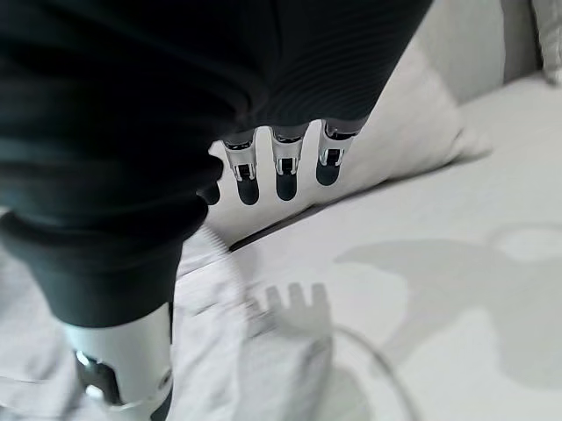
For the spot at x=493, y=18 and the spot at x=267, y=388, which is farther from the camera?
The spot at x=493, y=18

For the spot at x=118, y=325 and the spot at x=522, y=361, which is farther from the camera?
The spot at x=522, y=361

For the spot at x=536, y=381 and the spot at x=271, y=340, which is farther from the camera?
The spot at x=271, y=340

How far back from the lens is the spot at x=540, y=321?
7.5 in

Please estimate how far the spot at x=267, y=388 lies from the spot at x=522, y=361.
7.3 in

Tell me how far it is between the spot at x=540, y=321 and the spot at x=118, y=325.
10.2 in

